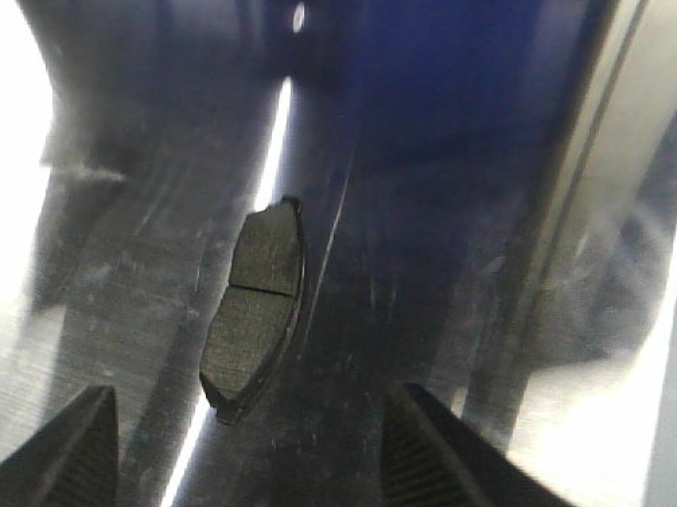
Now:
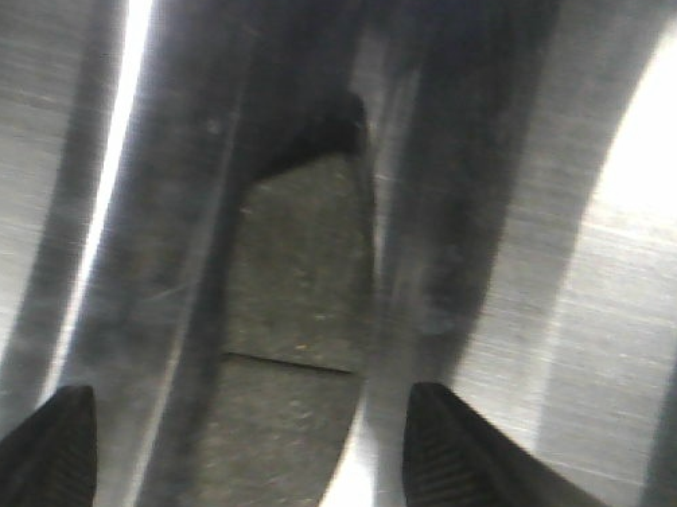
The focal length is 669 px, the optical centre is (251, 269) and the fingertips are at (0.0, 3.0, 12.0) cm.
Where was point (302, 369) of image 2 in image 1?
[263, 291]
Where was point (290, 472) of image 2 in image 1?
[251, 340]
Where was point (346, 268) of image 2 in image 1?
[287, 246]
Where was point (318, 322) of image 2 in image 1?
[272, 269]
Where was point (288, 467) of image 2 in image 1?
[251, 337]
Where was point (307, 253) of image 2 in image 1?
[270, 239]
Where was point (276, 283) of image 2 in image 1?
[255, 251]
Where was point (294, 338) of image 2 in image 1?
[260, 276]
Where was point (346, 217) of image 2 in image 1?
[288, 225]
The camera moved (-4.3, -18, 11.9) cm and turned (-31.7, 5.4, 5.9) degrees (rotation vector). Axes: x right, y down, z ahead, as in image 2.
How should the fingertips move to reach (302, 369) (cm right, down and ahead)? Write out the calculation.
In image 1: (263, 291)
Lens distortion: small
Without the rotation = (263, 291) rotated by (31.7, -5.4, -5.9) degrees = (176, -113)
Shift in y = -113 - 369 = -482 px
Pixels from centre = -113 - 269 = -382 px
Depth = (focal length × move down - pixels from centre × move ahead) / shift = (669 × (-18) - (-382) × 11.9) / (-482) = (-12042 - (-4545.8)) / (-482) = -7496.2 / (-482) = 15.6 cm
Right of the camera = (x - centre x) × depth / focal length = (302 - 251) × 15.6 / 669 = 1.2 cm
Down from the camera = (y - centre y) × depth / focal length = (369 - 269) × 15.6 / 669 = 2.3 cm
From the fingertips = (right, down, depth) - fingertips = (1.2, 2.3, 15.6) - (0.0, 3.0, 12.0) = (1.2, -0.7, 3.6) cm
Between the fingers? no
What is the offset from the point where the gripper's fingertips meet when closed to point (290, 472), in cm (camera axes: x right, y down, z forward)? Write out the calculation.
In image 1: (251, 340)
Lens distortion: small
Without the rotation = (251, 340) rotated by (31.7, -5.4, -5.9) degrees = (170, -49)
Shift in y = -49 - 472 = -521 px
Pixels from centre = -49 - 269 = -318 px
Depth = (focal length × move down - pixels from centre × move ahead) / shift = (669 × (-18) - (-318) × 11.9) / (-521) = (-12042 - (-3784.2)) / (-521) = -8257.8 / (-521) = 15.8 cm
Right of the camera = (x - centre x) × depth / focal length = (290 - 251) × 15.8 / 669 = 0.9 cm
Down from the camera = (y - centre y) × depth / focal length = (472 - 269) × 15.8 / 669 = 4.8 cm
From the fingertips = (right, down, depth) - fingertips = (0.9, 4.8, 15.8) - (0.0, 3.0, 12.0) = (0.9, 1.8, 3.8) cm
Between the fingers? no
